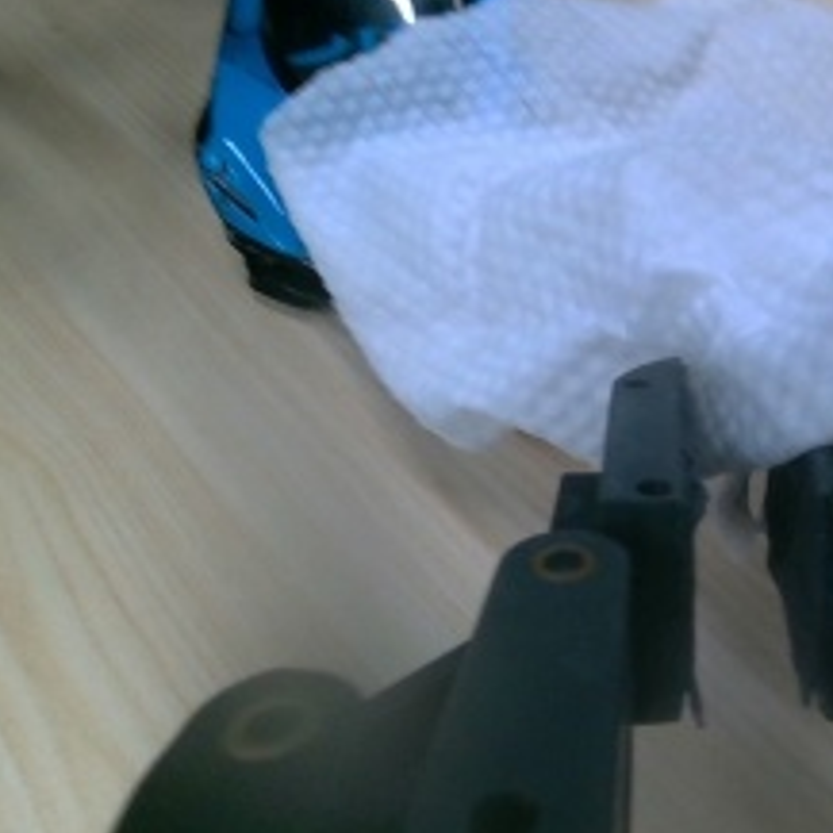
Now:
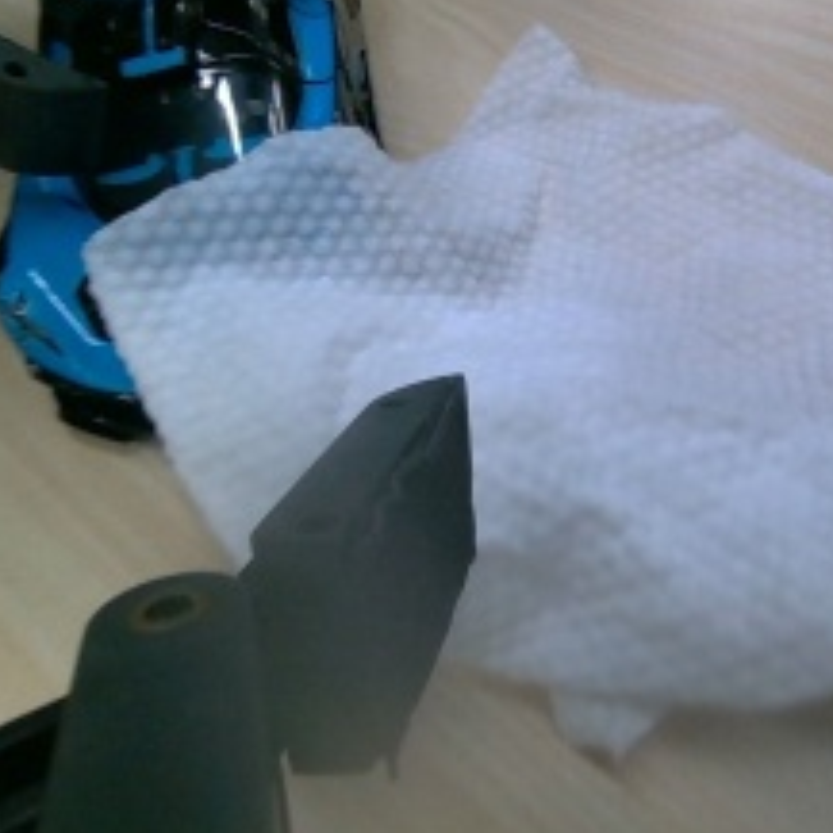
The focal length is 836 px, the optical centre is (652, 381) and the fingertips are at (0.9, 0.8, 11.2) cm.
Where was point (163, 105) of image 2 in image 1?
out of view
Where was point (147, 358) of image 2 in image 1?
[314, 225]
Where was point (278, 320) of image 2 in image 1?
[424, 179]
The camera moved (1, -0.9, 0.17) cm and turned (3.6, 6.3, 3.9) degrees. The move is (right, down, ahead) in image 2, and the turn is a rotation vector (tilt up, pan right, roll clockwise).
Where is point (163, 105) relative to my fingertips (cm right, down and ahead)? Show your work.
Match in image 1: out of view, so can't triangulate
Estimated depth ≈ 15.3 cm
Right of the camera ≈ -9.1 cm
Down from the camera ≈ -5.1 cm
From the fingertips = (right, down, depth) - fingertips = (-9.1, -5.1, 15.3) - (0.9, 0.8, 11.2) = (-10.0, -5.9, 4.1) cm
Between the fingers? no
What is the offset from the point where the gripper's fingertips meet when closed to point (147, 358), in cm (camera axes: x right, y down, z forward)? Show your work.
Match in image 1: (314, 225)
Lens distortion: small
Corrected for the turn = (314, 225) rotated by (-3.6, -6.3, -3.9) degrees = (197, 299)
Disparity in y = 299 - 358 = -59 px
Pixels from centre = 299 - 381 = -82 px
Depth = (focal length * move down - pixels from centre * move ahead) / disparity = (836 * (-0.9) - (-82) * 0.17) / (-59) = (-752.4 - (-13.94)) / (-59) = -738.46 / (-59) = 12.5 cm
Right of the camera = (x - centre x) * depth / focal length = (147 - 652) * 12.5 / 836 = -7.6 cm
Down from the camera = (y - centre y) * depth / focal length = (358 - 381) * 12.5 / 836 = -0.3 cm
From the fingertips = (right, down, depth) - fingertips = (-7.6, -0.3, 12.5) - (0.9, 0.8, 11.2) = (-8.5, -1.1, 1.3) cm
Between the fingers? no
